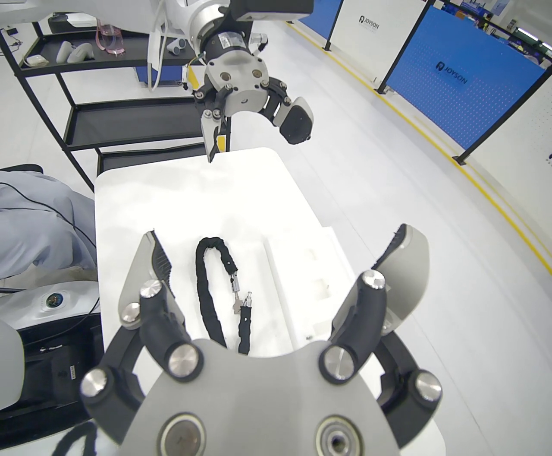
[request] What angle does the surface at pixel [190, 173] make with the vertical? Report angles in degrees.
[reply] 90°
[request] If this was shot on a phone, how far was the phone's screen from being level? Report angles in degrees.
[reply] 31°
